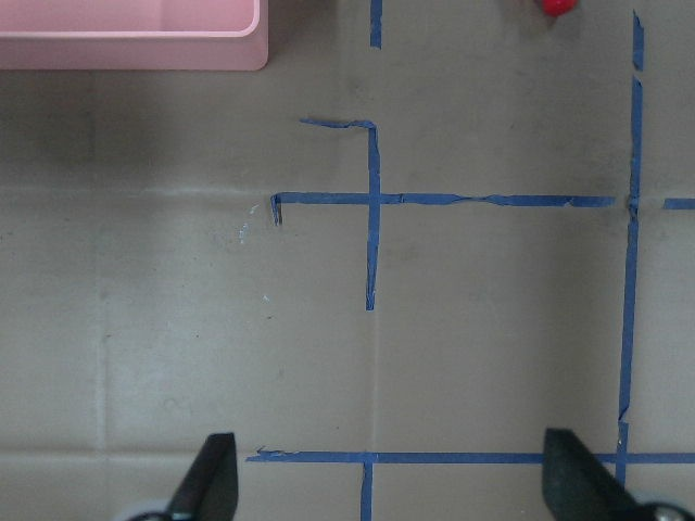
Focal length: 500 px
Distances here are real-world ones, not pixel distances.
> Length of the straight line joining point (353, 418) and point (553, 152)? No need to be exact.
31 centimeters.
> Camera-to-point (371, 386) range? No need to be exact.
47 centimeters.
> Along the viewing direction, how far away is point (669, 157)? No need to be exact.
46 centimeters.
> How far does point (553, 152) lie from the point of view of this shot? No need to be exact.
46 centimeters.
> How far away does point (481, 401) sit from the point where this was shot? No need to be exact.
47 centimeters.
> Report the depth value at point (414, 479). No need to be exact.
48 centimeters.
